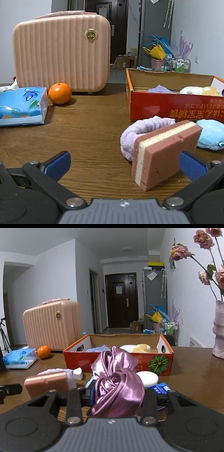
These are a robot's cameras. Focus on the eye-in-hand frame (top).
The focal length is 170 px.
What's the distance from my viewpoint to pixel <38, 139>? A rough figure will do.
12 inches

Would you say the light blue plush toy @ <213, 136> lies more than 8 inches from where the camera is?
yes

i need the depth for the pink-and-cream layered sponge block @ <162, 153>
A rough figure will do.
7 inches

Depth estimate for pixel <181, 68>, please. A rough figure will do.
73 inches

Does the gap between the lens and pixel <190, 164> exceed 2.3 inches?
yes

